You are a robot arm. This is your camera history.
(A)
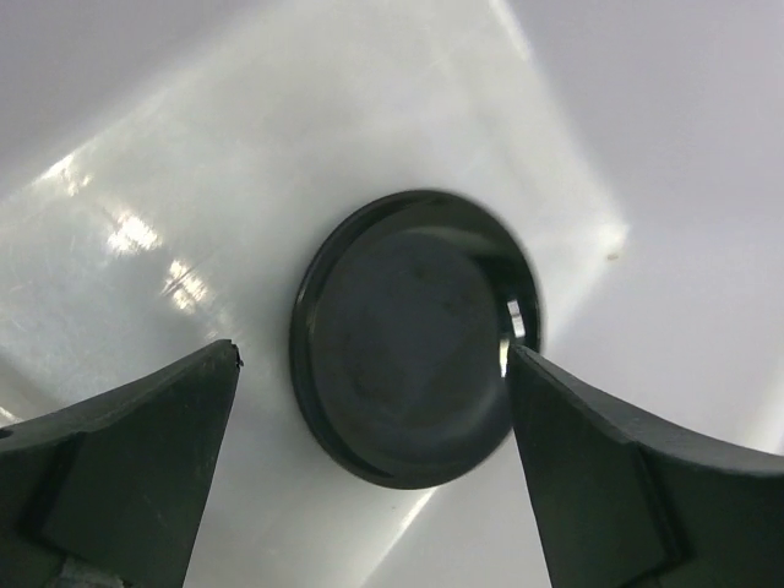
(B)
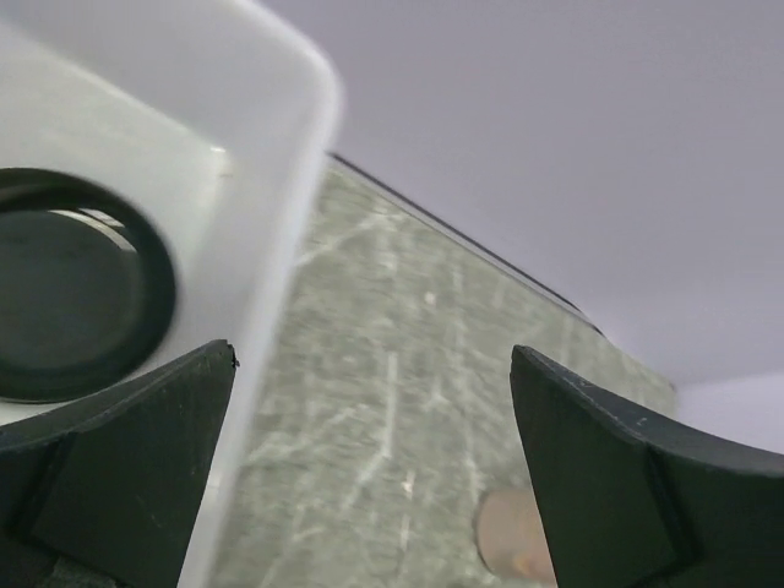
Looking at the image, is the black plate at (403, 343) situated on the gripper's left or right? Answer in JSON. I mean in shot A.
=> {"estimate": "right"}
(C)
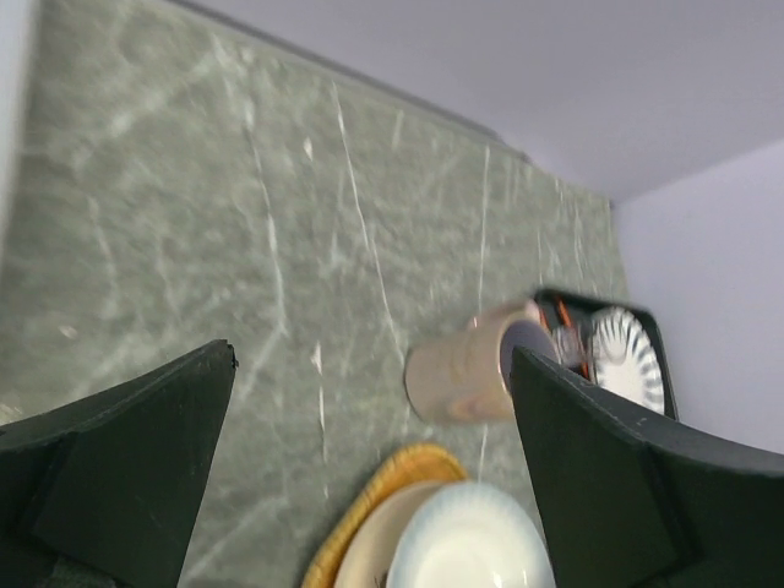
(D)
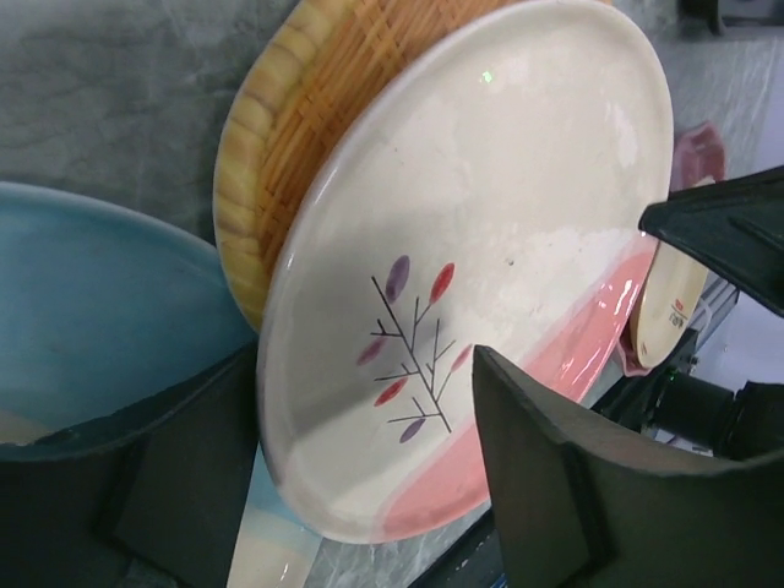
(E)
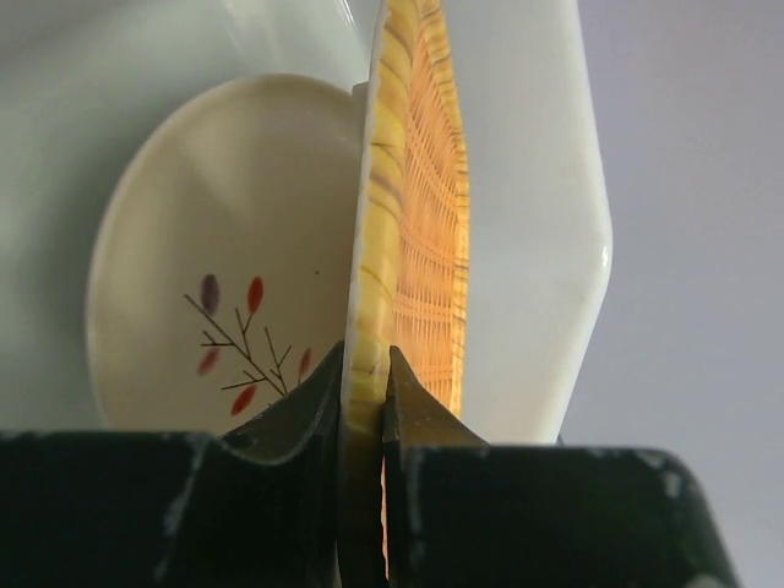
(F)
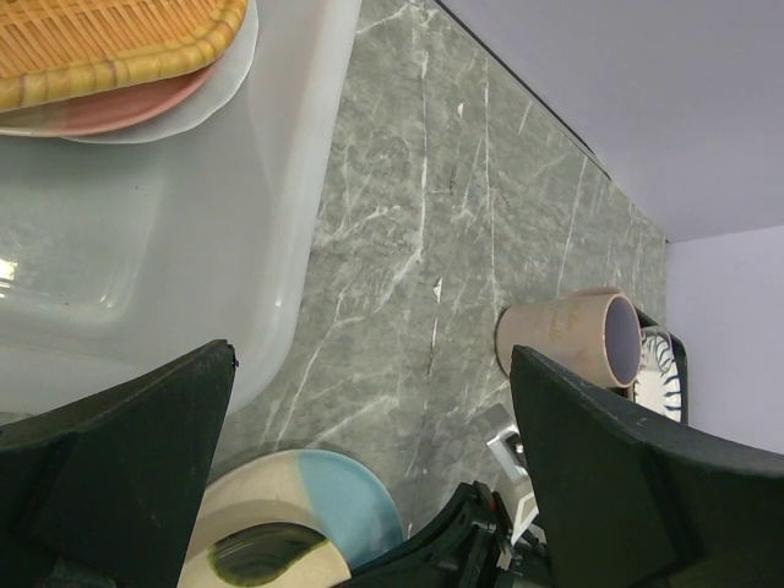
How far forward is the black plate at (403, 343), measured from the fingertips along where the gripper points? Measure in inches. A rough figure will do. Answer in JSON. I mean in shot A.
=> {"estimate_in": 2}
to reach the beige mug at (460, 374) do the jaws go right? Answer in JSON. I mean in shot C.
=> {"estimate": true}
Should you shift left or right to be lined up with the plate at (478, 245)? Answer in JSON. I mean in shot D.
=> {"estimate": "right"}
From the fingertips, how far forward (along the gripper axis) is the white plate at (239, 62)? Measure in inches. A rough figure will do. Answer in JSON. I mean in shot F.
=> {"estimate_in": 7}
